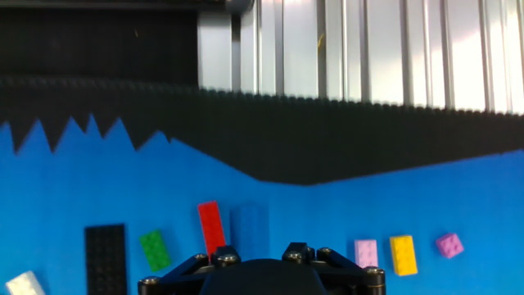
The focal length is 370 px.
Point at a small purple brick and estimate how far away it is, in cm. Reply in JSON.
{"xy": [449, 244], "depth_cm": 32.8}
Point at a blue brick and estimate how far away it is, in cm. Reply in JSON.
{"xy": [250, 228], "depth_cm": 32.4}
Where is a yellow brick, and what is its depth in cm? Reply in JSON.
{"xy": [403, 254], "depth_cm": 32.6}
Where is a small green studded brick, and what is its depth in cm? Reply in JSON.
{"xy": [154, 249], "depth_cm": 30.7}
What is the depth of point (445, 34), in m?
0.36
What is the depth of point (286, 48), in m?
0.34
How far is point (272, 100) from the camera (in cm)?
33.8
